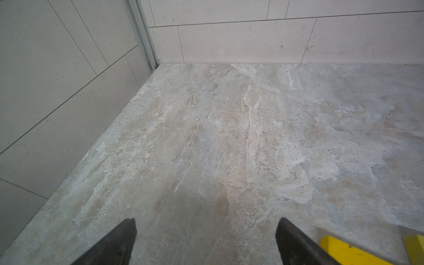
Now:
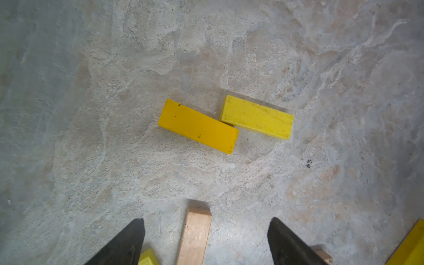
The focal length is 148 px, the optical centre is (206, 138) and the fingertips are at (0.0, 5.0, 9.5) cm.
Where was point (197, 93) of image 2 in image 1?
[357, 228]
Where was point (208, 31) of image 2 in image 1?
[338, 160]
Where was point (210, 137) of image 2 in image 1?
out of view
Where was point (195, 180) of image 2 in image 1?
out of view
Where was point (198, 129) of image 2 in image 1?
out of view
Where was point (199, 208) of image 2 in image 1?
out of view
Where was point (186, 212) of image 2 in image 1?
out of view
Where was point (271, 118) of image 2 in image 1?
out of view
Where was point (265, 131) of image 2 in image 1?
out of view
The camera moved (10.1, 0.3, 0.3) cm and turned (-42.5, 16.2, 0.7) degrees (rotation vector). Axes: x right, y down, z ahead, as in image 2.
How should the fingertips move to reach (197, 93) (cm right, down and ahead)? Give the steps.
Same point in image 1: (357, 228)
Lens distortion: small
With the camera's turn undone = (357, 228) rotated by (42.5, -16.2, -0.7) degrees = (279, 102)
Shift in x = 279 − 197 = 82 px
Pixels from centre = 279 − 206 = 73 px
Depth = (focal length × move right − pixels from centre × move ahead) ÷ shift = (148 × 10.1 − 73 × 0.3) ÷ 82 = (1494.8 − 21.9) ÷ 82 = 1472.9 ÷ 82 = 18.0 cm
Right of the camera ≈ -1.0 cm
Down from the camera ≈ -5.1 cm
From the fingertips = (right, down, depth) − fingertips = (-1.0, -5.1, 18.0) − (0.0, 5.0, 9.5) = (-1.0, -10.1, 8.5) cm
Between the fingers? no
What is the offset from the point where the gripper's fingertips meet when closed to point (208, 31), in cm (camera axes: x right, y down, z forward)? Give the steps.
Same point in image 1: (338, 160)
Lens distortion: small
With the camera's turn undone = (338, 160) rotated by (42.5, -16.2, -0.7) degrees = (291, 43)
Shift in x = 291 − 208 = 83 px
Pixels from centre = 291 − 206 = 85 px
Depth = (focal length × move right − pixels from centre × move ahead) ÷ shift = (148 × 10.1 − 85 × 0.3) ÷ 83 = (1494.8 − 25.5) ÷ 83 = 1469.3 ÷ 83 = 17.7 cm
Right of the camera ≈ 0.3 cm
Down from the camera ≈ -12.1 cm
From the fingertips = (right, down, depth) − fingertips = (0.3, -12.1, 17.7) − (0.0, 5.0, 9.5) = (0.3, -17.1, 8.2) cm
Between the fingers? no
